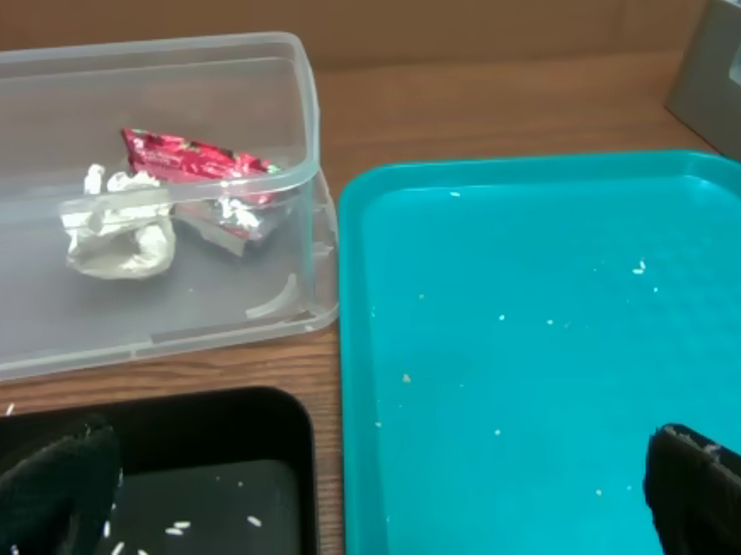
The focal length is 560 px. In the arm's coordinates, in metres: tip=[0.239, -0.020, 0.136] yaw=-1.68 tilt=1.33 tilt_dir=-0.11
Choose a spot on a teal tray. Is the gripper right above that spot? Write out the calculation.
Teal tray: pixel (605, 334)
Where the gripper would land: below the picture
Offset right in the picture ≈ 0.120 m
Offset up in the picture ≈ 0.149 m
Picture right, in the arm's axes = (cos(yaw), sin(yaw)) = (cos(-1.68), sin(-1.68)) = (-0.109, -0.994)
Picture up, in the arm's axes = (-sin(yaw), cos(yaw)) = (0.994, -0.109)
Move = offset right × picture right + offset up × picture up = 0.120 × (-0.109, -0.994) + 0.149 × (0.994, -0.109) = (0.135, -0.136) m
Target = tip + move = (0.239, -0.020) + (0.135, -0.136) = (0.374, -0.156) m
Distance to move = √(0.135² + (-0.136)²) = 0.192 m
Lined up (within 0.02 m)? 0.192 ≥ 0.02, so no
